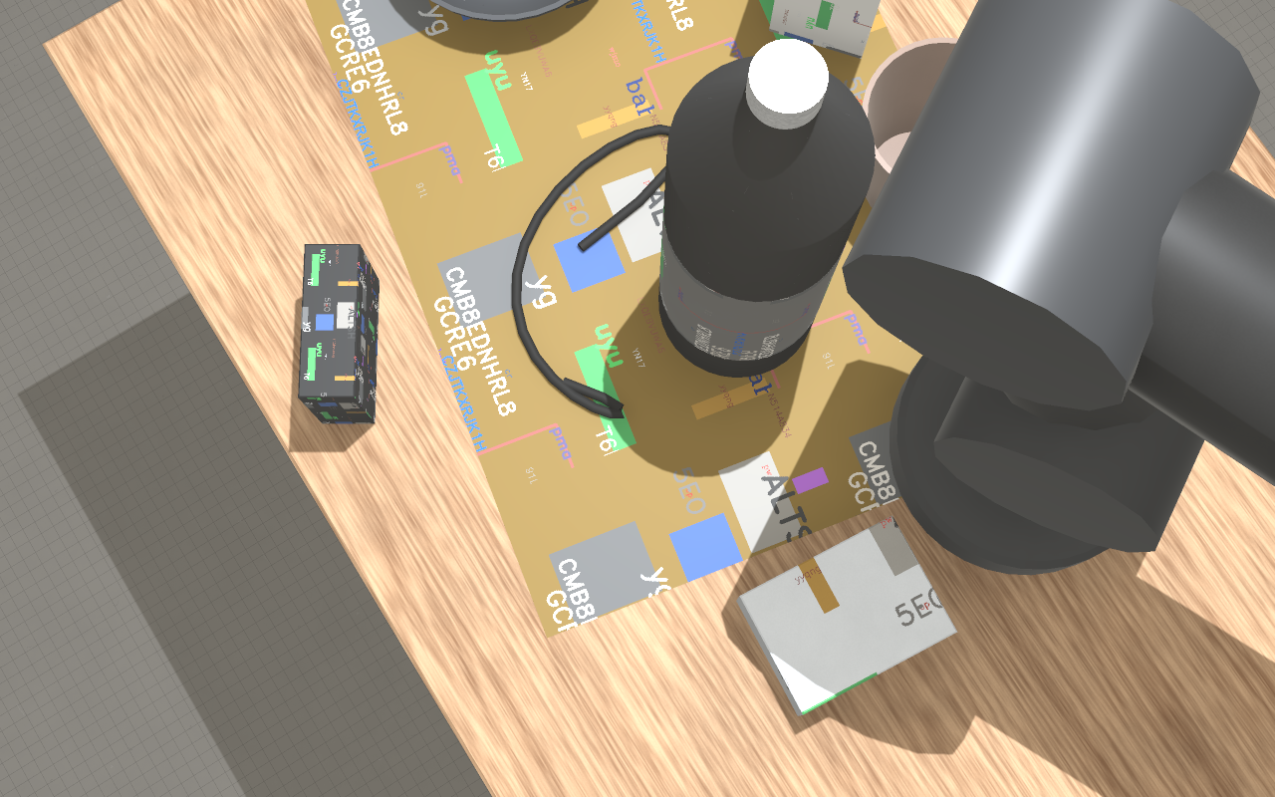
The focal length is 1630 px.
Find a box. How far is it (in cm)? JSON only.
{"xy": [339, 334], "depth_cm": 83.9}
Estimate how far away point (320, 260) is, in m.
0.848
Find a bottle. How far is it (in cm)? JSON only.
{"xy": [758, 206], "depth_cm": 66.0}
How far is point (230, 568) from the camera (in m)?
1.664
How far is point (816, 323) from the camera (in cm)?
91.2
